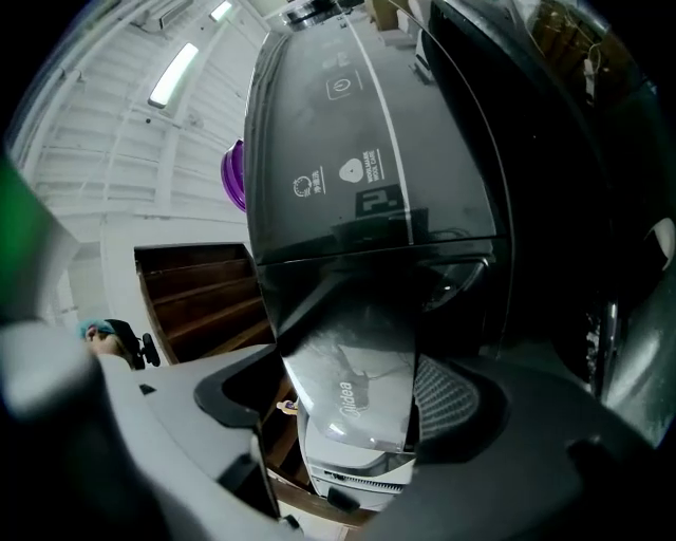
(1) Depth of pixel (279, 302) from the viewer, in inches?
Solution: 3.3 inches
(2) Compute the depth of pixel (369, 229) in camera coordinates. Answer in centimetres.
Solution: 6.2 centimetres
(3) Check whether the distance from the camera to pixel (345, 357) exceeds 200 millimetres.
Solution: no
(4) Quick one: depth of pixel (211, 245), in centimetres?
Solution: 146.0 centimetres
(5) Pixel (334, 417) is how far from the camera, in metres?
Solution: 0.098 metres
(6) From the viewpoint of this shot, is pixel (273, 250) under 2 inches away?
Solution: no
